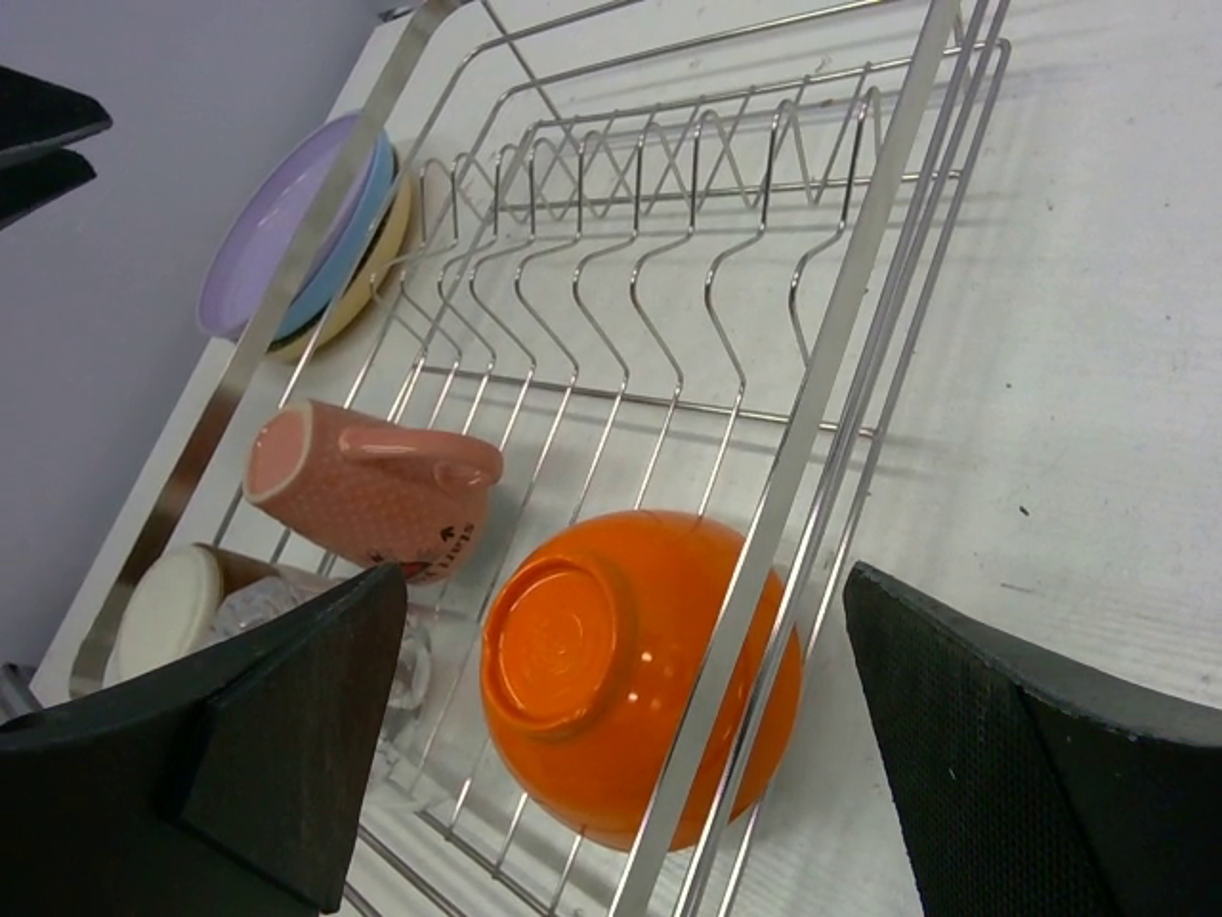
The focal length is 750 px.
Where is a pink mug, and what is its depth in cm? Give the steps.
Pixel: (371, 488)
Edge pixels: (253, 449), (484, 523)
Size in pixels = sqrt((484 - 253)**2 + (523 - 449)**2) = 243 px
True size ~ 10.1 cm
Distance from the camera = focal length * true size / size in pixels = 750 * 10.1 / 243 = 31.2 cm
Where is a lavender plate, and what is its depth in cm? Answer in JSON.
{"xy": [252, 249], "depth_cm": 61.1}
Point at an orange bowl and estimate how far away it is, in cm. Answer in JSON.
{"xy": [600, 625], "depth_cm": 21.9}
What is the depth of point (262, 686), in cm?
9.2
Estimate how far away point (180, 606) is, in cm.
29.8
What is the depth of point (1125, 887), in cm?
6.5
